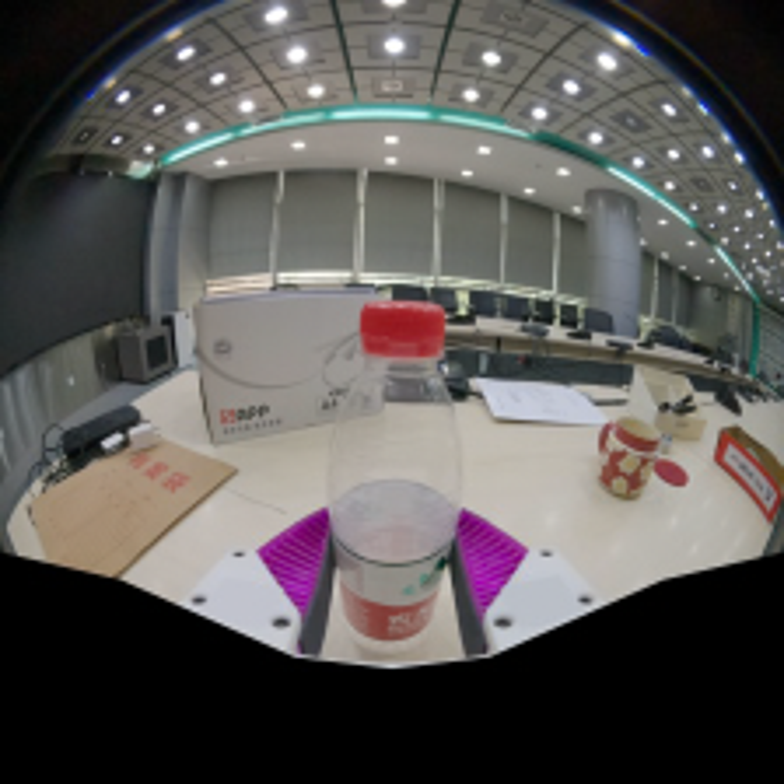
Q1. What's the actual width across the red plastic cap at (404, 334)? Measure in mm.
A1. 19 millimetres

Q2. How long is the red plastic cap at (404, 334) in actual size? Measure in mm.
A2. 28 millimetres

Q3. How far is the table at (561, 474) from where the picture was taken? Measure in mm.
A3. 381 millimetres

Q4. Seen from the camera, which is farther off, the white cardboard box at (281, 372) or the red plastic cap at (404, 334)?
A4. the white cardboard box

